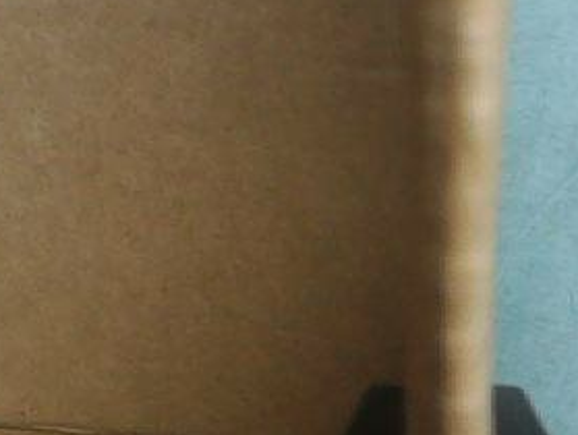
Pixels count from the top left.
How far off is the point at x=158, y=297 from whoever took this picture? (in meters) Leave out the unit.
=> 0.185
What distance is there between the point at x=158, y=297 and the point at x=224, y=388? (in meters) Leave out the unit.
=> 0.020
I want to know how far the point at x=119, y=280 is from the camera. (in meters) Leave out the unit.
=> 0.185
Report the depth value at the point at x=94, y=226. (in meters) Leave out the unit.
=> 0.183
